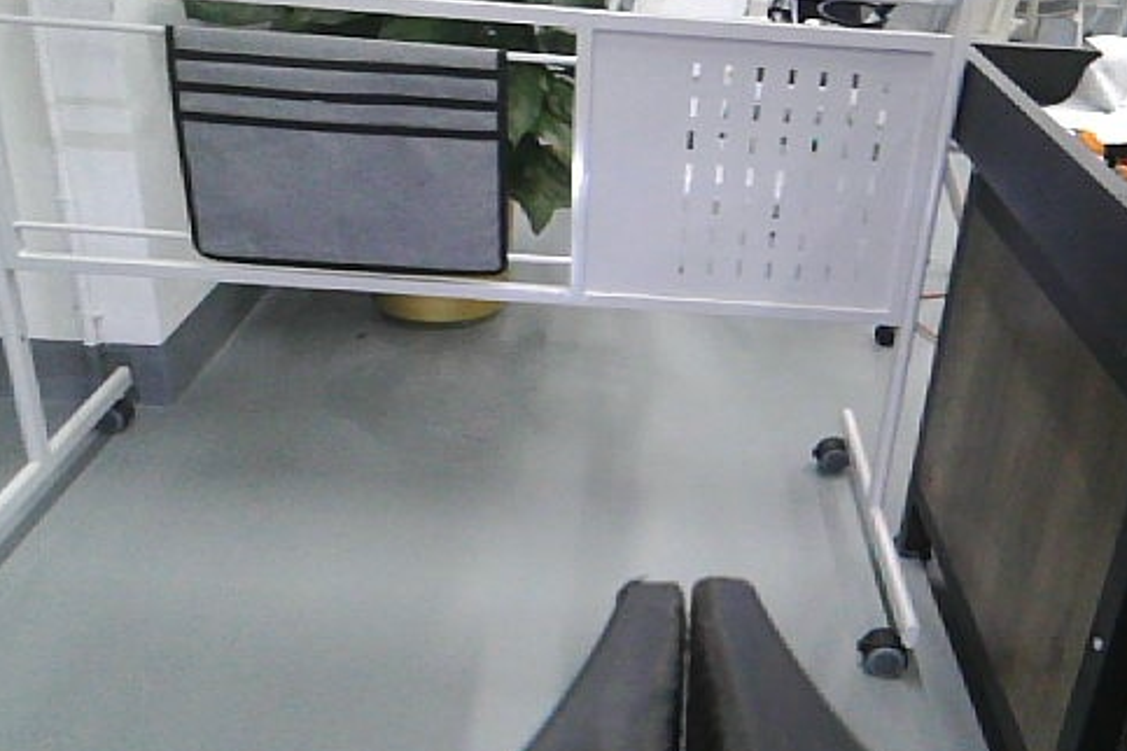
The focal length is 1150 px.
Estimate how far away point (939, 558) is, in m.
1.569
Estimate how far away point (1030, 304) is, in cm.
126.3
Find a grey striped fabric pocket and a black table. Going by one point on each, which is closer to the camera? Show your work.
Grey striped fabric pocket: pixel (341, 155), depth: about 145.8 cm
Black table: pixel (1037, 439), depth: about 122.5 cm
Depths: 122.5 < 145.8
Answer: black table
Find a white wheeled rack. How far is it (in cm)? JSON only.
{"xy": [768, 169], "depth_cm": 147.8}
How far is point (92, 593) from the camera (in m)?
1.584
